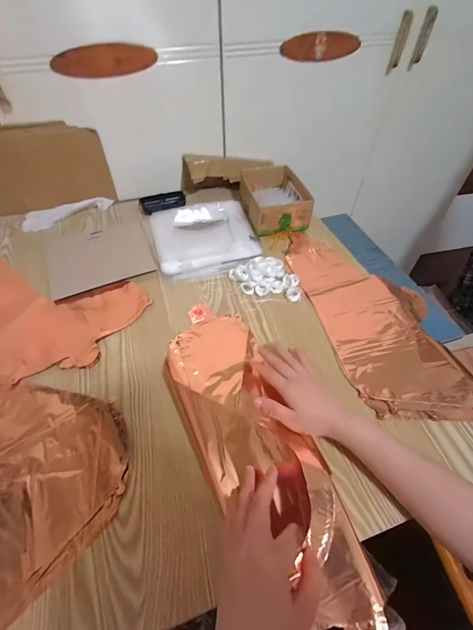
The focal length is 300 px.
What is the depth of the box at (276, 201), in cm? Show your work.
Edge pixels: (240, 200), (314, 200)
True size ≈ 17.1 cm
Apparent size = 314 - 240 = 74 px
Depth = focal length × true size / apparent size = 300 × 17.1 / 74 = 69.3 cm
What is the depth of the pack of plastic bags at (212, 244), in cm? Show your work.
Edge pixels: (156, 251), (251, 228)
True size ≈ 21.7 cm
Apparent size = √((251 - 156)² + (251 - 228)²) = 98 px
Depth = focal length × true size / apparent size = 300 × 21.7 / 98 = 66.4 cm
